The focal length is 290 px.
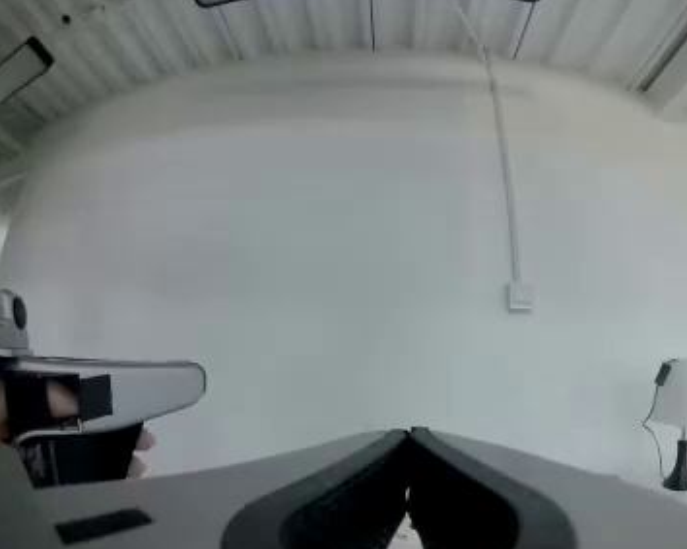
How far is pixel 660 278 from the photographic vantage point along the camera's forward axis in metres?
0.71

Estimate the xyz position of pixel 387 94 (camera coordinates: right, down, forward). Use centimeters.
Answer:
(15.7, -78.1, 115.8)

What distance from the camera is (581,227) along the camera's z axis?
83.8cm

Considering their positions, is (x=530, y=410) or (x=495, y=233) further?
(x=495, y=233)

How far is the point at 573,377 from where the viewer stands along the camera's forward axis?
2.358ft

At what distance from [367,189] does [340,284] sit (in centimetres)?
35.7

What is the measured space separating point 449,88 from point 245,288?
1.16 meters

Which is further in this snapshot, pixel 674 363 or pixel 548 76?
pixel 548 76

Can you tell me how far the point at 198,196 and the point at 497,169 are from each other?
1175mm

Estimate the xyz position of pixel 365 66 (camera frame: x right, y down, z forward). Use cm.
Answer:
(6.3, -97.4, 123.6)

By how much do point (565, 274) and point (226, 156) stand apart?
4.591 feet

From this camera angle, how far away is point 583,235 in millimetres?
829

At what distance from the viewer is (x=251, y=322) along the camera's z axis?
98.3cm

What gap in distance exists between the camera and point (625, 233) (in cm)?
79.2

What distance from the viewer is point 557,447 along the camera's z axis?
0.67m

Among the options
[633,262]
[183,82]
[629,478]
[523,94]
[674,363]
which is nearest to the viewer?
[674,363]

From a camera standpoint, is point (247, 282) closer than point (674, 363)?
No

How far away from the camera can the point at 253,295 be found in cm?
100.8

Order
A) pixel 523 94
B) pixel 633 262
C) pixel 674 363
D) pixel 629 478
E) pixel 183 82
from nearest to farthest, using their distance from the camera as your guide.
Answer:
1. pixel 674 363
2. pixel 629 478
3. pixel 633 262
4. pixel 523 94
5. pixel 183 82

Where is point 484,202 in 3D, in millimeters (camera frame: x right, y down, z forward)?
(484, -261, 937)

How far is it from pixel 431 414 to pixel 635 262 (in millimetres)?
952

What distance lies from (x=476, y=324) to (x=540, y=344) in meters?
0.23

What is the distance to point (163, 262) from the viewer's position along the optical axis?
1.13 m
